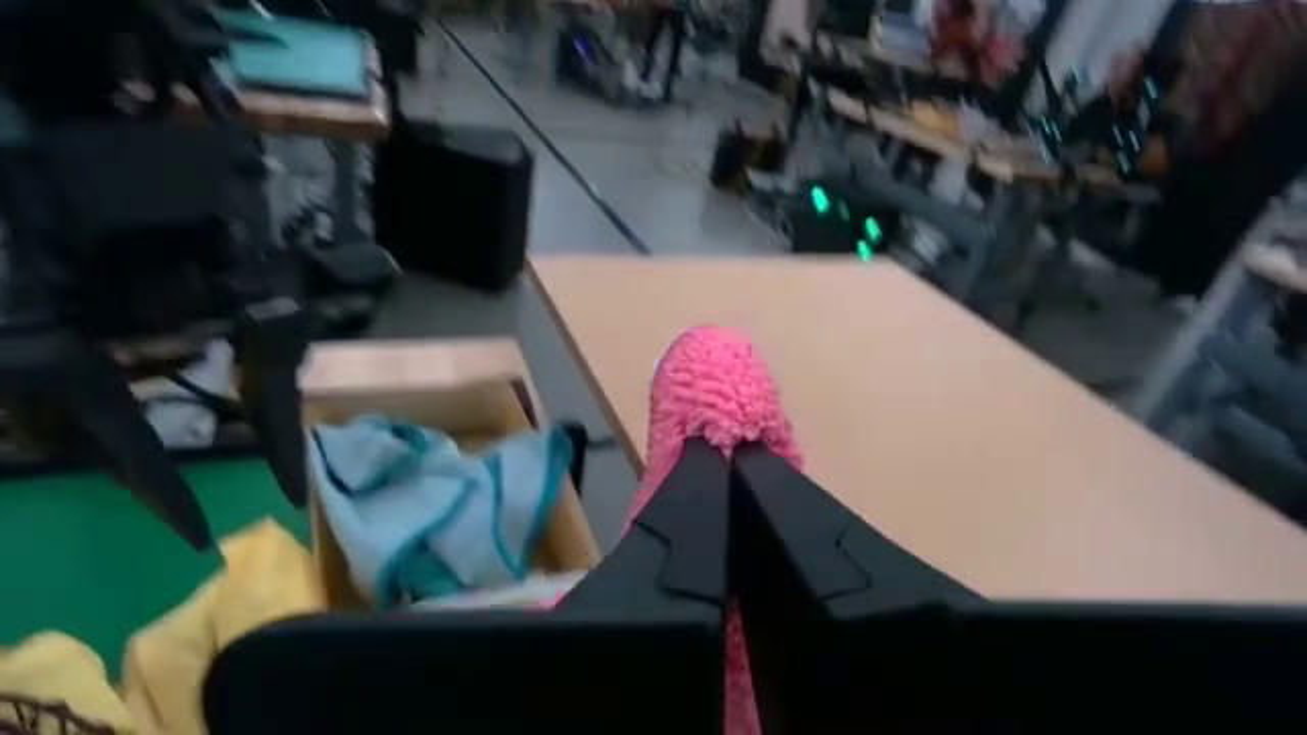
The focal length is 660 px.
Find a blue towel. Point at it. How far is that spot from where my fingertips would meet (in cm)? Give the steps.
Where the fingertips would meet: pixel (716, 478), depth ≈ 10.9 cm
Blue towel: pixel (442, 501), depth ≈ 52.9 cm
Ahead = object depth - fingertip depth = 52.9 - 10.9 = 42.0 cm
Right of the fingertips ≈ -17.9 cm
Down from the fingertips ≈ 9.0 cm
Total distance = sqrt(ahead^2 + right^2 + down^2) = sqrt(42.0^2 + (-17.9)^2 + 9.0^2) = 46.5 cm
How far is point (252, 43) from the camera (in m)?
1.93
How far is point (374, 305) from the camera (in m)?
0.32
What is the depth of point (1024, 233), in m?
3.37
